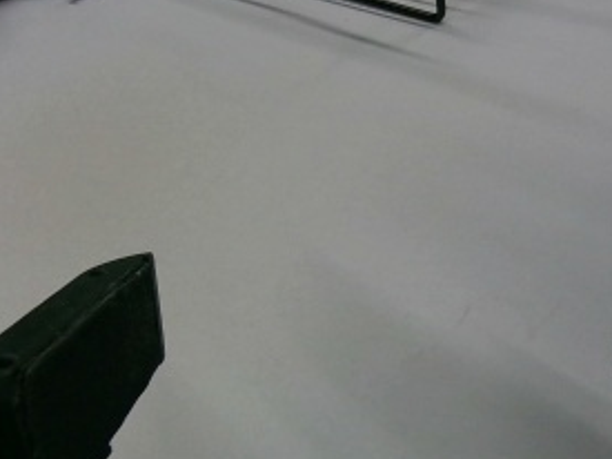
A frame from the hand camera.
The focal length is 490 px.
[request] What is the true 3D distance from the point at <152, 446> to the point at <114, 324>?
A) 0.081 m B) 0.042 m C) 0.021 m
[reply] A
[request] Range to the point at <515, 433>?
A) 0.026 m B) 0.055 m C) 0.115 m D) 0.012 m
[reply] C
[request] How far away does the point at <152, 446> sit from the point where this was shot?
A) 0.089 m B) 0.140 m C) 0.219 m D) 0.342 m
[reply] B
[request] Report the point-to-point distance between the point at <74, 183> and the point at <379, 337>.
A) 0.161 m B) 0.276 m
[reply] A
